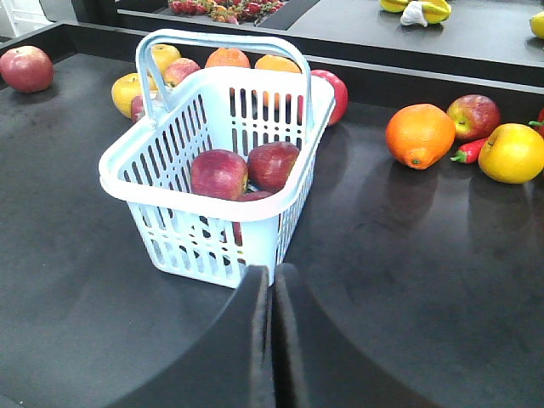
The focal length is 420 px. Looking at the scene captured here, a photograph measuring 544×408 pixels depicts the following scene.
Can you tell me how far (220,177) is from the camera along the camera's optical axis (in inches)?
20.98

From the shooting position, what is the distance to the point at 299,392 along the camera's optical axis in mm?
62

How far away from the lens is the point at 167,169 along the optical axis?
1.686ft

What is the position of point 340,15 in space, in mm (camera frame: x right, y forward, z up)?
(198, 1190, 499)

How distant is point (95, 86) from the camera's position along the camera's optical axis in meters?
0.898

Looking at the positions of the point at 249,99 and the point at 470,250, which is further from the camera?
the point at 249,99

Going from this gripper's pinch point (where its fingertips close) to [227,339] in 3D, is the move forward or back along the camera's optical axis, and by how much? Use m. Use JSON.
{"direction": "back", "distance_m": 0.042}

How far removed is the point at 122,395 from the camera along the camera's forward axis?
0.393 meters

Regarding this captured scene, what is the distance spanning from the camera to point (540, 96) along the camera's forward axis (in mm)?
672

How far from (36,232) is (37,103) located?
393mm

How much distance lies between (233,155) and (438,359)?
33.1 centimetres

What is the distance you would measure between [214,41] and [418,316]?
350mm

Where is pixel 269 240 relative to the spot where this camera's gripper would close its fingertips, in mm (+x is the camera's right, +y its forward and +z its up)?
(0, 297, -18)

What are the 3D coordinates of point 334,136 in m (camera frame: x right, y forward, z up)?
(0.111, 0.722, 0.096)

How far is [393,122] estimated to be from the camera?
0.631 m

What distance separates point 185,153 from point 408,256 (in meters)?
0.310

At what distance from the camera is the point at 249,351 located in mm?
74

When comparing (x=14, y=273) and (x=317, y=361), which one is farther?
(x=14, y=273)

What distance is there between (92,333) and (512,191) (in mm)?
568

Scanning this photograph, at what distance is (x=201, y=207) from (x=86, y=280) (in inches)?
8.59

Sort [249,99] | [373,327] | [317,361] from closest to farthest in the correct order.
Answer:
[317,361]
[373,327]
[249,99]

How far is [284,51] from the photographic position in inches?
14.91

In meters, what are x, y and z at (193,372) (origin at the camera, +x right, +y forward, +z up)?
(-0.012, 0.067, -0.028)

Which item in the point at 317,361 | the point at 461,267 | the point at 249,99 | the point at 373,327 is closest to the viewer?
the point at 317,361

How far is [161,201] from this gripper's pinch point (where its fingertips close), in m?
0.282

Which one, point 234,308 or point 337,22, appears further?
point 337,22

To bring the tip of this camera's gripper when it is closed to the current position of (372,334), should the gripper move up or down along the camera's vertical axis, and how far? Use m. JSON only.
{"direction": "down", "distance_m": 0.116}
